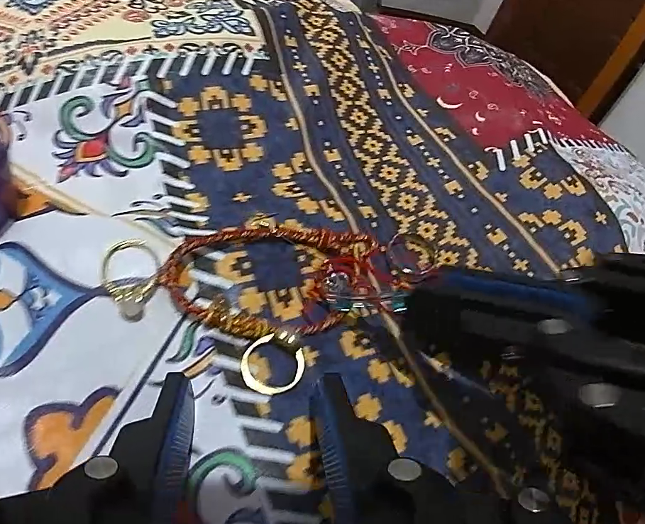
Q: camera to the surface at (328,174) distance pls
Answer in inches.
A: 7.8 in.
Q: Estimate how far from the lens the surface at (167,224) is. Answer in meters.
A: 0.148 m.
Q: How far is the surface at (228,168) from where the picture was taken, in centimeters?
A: 17.7 cm.
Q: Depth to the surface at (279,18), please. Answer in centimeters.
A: 21.4 cm.
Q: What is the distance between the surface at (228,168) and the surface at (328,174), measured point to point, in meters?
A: 0.047 m.
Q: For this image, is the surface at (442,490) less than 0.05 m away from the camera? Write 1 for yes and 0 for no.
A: 0
